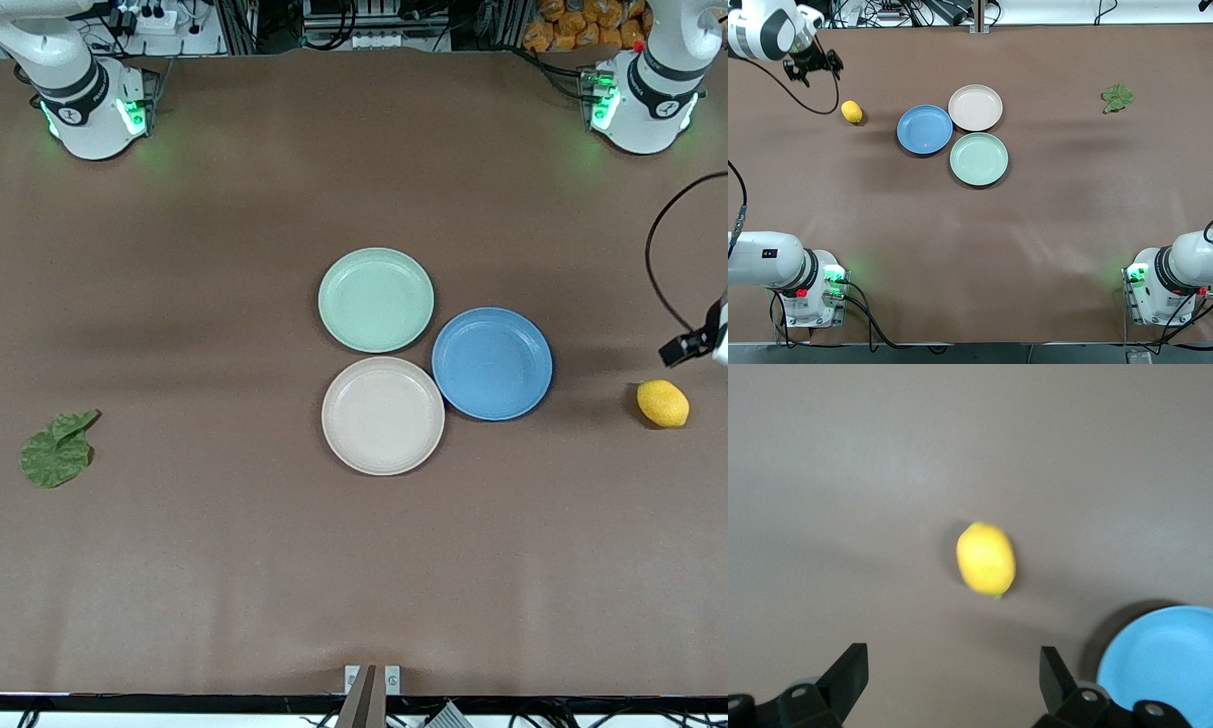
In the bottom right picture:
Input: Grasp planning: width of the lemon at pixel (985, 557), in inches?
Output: roughly 2.9 in
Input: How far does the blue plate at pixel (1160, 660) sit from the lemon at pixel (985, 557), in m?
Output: Close to 0.262 m.
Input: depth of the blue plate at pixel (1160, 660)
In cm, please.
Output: 36.7 cm.
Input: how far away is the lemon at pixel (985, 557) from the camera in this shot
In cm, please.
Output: Around 31.9 cm.
